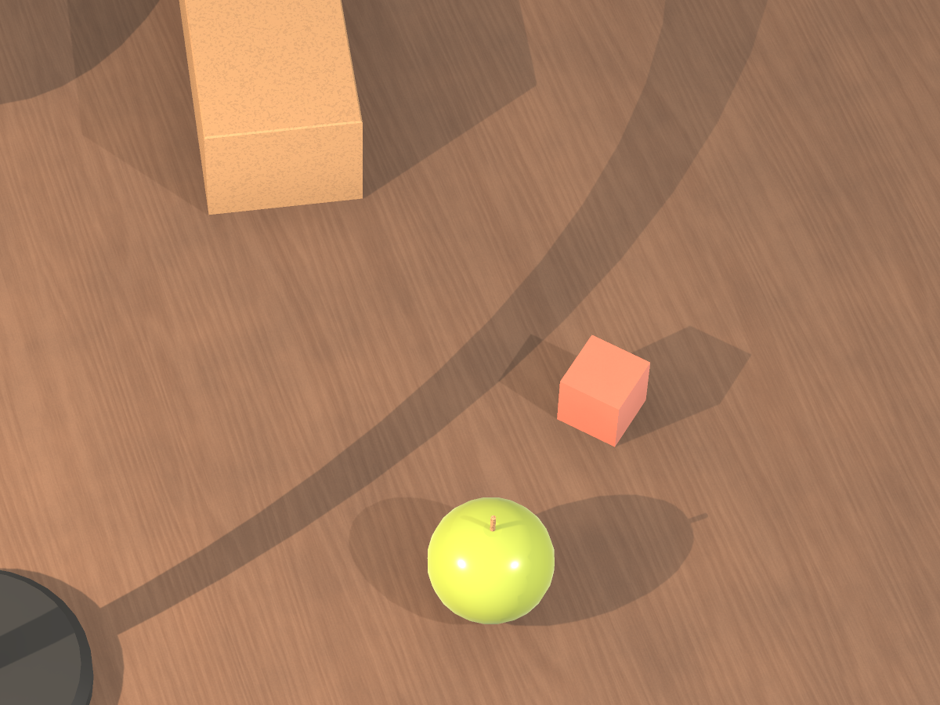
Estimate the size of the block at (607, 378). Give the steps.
Actual span ≈ 4.5 cm
Edges: (583, 431), (622, 349)
Span in pixels = √((622 − 583)² + (431 − 349)²) = 91 px
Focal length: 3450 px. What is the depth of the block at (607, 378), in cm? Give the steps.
Depth = focal length × actual span / span in pixels = 3450 × 4.5 / 91 = 170.6 cm
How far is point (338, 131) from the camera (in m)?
1.735
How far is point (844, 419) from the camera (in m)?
1.712
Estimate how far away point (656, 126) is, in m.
1.816
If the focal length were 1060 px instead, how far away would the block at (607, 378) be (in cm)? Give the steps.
Depth = focal length × actual span / span in pixels = 1060 × 4.5 / 91 = 52.4 cm
